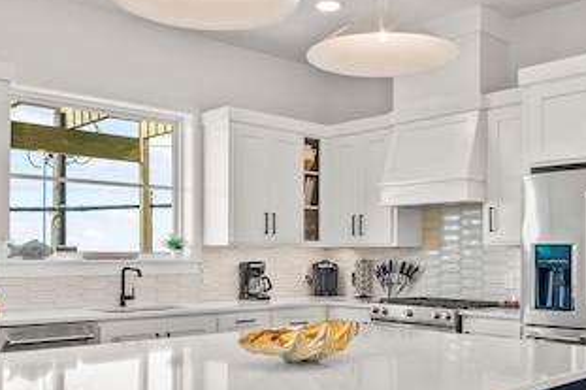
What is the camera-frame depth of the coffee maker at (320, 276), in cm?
610.5
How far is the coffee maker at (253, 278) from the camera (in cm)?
567.6
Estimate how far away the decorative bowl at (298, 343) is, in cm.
234.6
